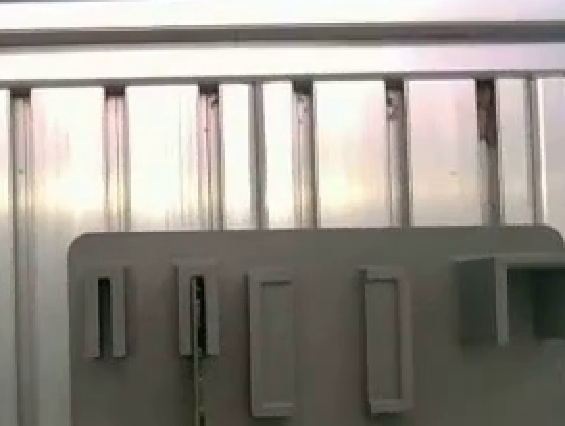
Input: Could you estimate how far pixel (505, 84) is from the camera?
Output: 372 millimetres
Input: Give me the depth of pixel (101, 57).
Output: 348 millimetres
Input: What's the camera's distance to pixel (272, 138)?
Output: 355 millimetres
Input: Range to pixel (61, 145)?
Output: 342 millimetres
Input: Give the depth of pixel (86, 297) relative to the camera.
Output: 311 millimetres
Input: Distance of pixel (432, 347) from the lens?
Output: 347 millimetres
